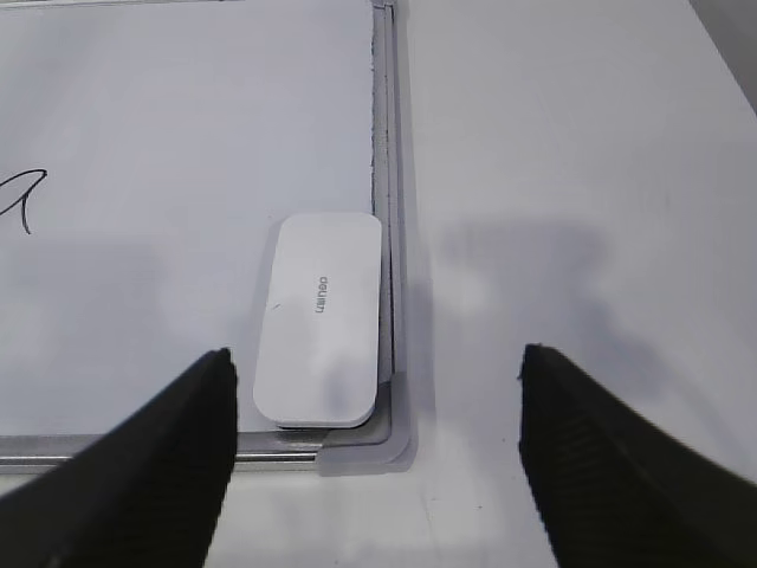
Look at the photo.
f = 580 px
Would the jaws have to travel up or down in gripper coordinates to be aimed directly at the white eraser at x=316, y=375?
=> down
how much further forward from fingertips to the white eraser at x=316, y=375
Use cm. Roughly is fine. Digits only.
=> 14
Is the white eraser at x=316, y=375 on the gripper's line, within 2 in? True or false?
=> false
